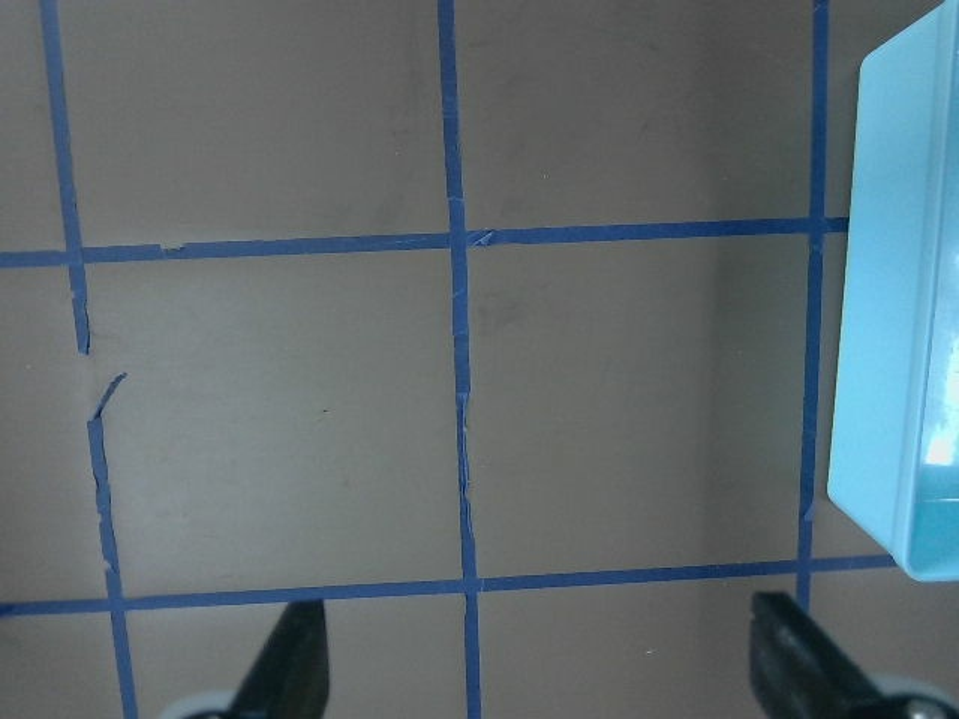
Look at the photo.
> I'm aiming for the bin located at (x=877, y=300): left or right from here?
right
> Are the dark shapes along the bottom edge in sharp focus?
No, they are blurry.
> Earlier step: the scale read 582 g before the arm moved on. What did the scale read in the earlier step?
582 g
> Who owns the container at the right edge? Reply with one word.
Unknown
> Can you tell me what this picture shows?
A grey-brown surface marked with a grid of blue tape, with part of a light blue container at the right and blurry dark gripper fingers at the bottom.
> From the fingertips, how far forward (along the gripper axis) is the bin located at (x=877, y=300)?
27.2 cm
